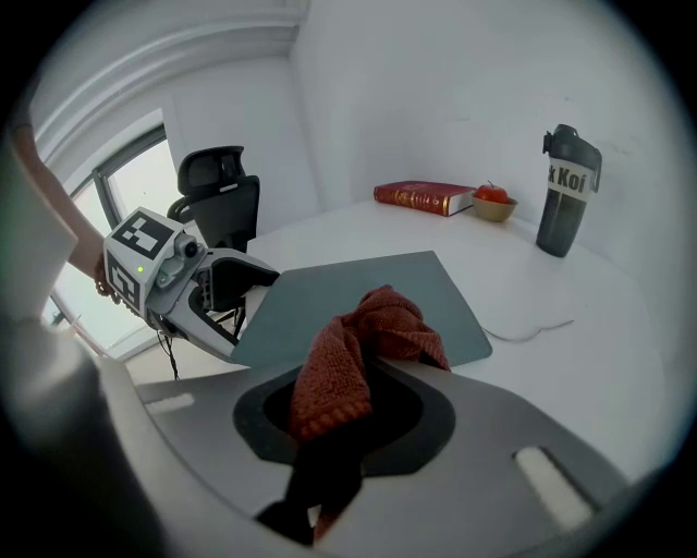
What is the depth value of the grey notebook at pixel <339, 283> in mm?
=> 195 mm
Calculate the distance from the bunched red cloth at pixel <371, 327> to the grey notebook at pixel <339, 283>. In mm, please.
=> 94 mm
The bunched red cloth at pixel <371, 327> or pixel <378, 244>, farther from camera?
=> Pixel <378, 244>
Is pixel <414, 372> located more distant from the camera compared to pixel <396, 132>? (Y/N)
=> N
